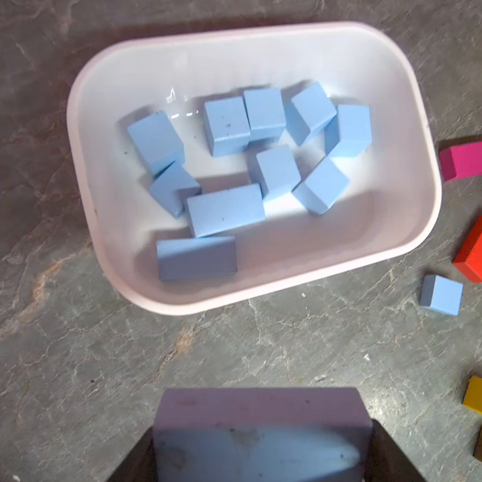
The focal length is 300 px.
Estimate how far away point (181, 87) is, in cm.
22.5
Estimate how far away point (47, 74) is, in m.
0.238
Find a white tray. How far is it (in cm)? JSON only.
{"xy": [86, 153], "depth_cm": 18.5}
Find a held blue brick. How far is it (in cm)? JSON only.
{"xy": [260, 447], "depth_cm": 8.3}
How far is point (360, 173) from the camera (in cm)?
28.4
